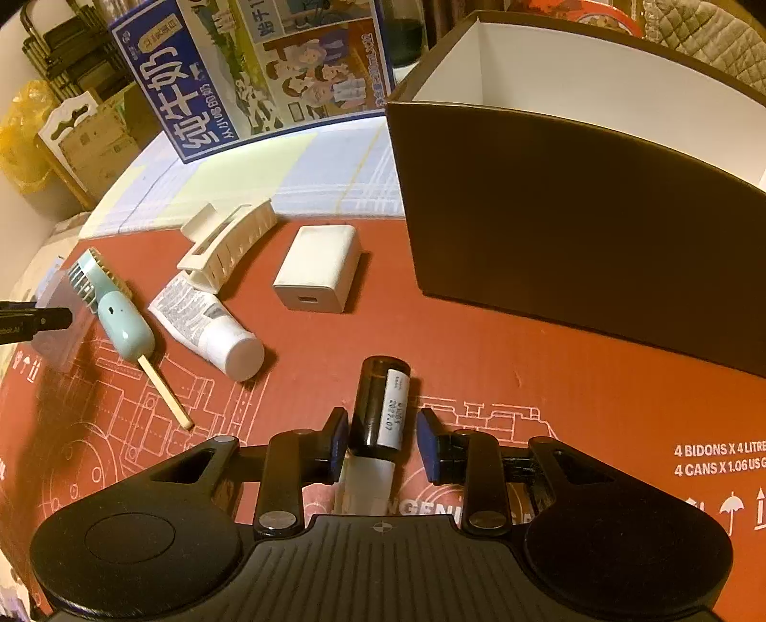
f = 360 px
the white box at [315, 277], width -> approximately 0.044 m
i need the depth for the dark brown box at [580, 173] -> approximately 0.103 m
What distance is there between the white box at [315, 277] and the dark brown box at [580, 173]? -> approximately 0.147 m
